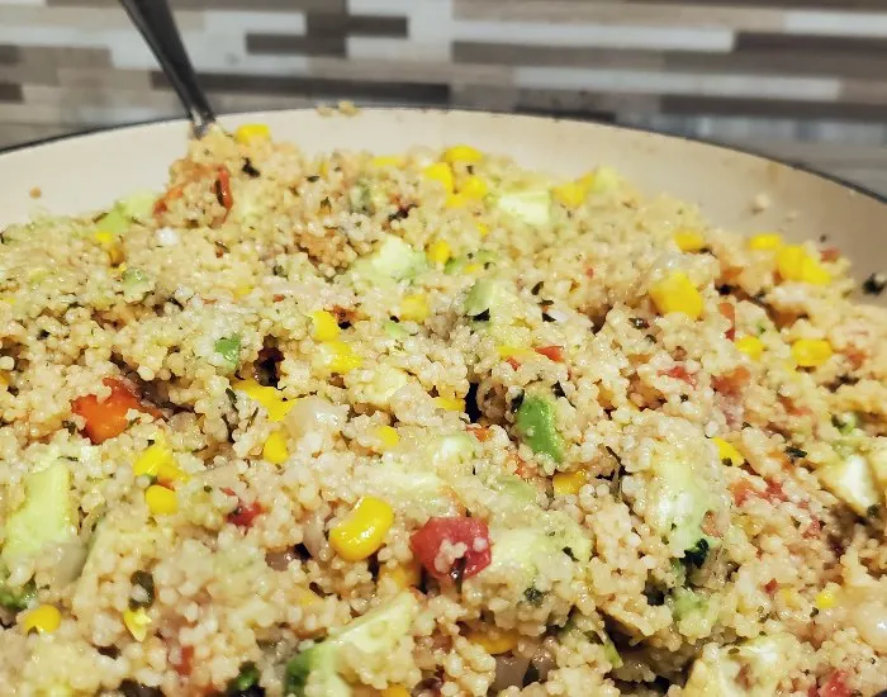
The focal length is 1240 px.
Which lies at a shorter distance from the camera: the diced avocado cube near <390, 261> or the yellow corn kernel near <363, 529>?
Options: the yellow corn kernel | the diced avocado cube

the yellow corn kernel

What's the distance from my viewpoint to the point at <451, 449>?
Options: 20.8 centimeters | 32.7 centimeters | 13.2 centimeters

20.8 centimeters

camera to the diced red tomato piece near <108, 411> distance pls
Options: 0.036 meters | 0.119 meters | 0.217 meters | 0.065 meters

0.217 meters

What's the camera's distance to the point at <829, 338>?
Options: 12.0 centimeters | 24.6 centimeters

24.6 centimeters

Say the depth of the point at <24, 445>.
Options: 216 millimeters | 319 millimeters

216 millimeters

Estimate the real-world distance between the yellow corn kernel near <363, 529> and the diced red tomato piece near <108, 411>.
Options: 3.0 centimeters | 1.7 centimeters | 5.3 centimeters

5.3 centimeters

